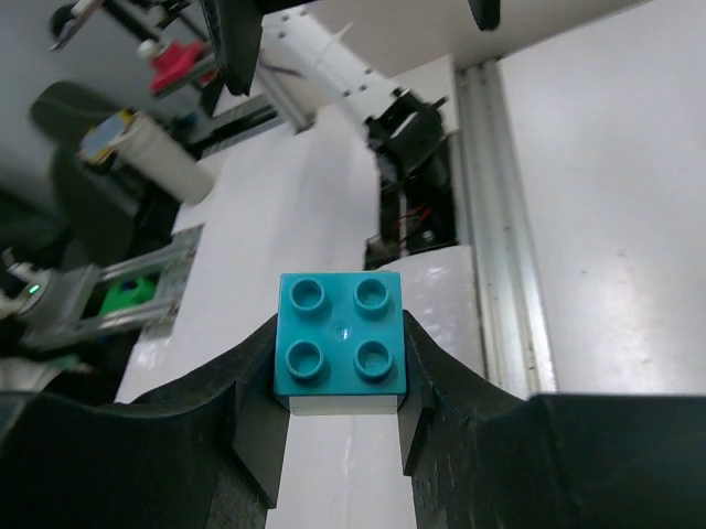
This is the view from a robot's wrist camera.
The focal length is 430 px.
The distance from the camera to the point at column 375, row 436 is 45.8 cm.
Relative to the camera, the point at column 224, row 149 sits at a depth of 96.1 cm.
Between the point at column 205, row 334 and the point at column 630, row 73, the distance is 69.8 cm.
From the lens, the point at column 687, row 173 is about 44.4 cm away.
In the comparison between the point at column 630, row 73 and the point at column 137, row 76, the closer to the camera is the point at column 630, row 73.
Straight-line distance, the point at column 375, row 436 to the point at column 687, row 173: 42.7 cm.
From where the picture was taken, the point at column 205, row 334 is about 67.5 cm away.
